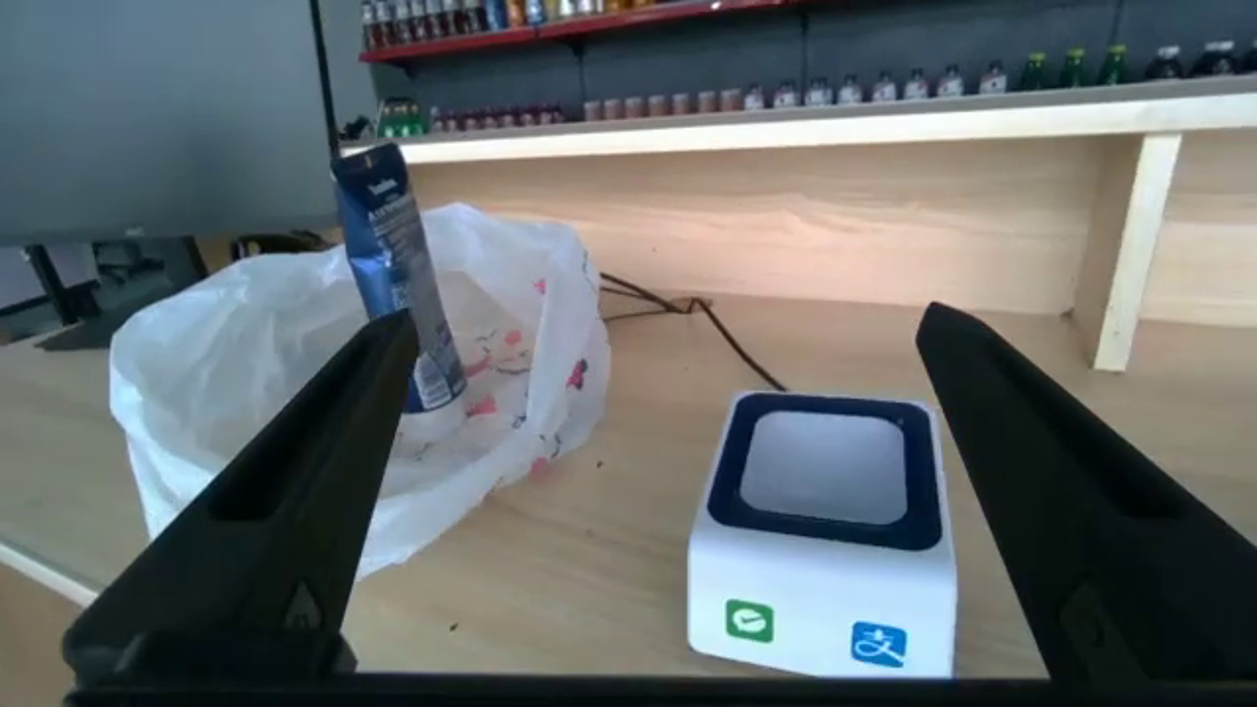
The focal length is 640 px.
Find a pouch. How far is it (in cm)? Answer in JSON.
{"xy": [393, 248], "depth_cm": 40.3}
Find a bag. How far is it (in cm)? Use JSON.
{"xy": [258, 374], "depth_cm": 41.1}
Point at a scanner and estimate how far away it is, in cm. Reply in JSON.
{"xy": [825, 521], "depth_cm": 24.3}
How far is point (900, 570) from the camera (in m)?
0.219
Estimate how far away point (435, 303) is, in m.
0.451
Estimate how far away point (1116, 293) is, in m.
0.443
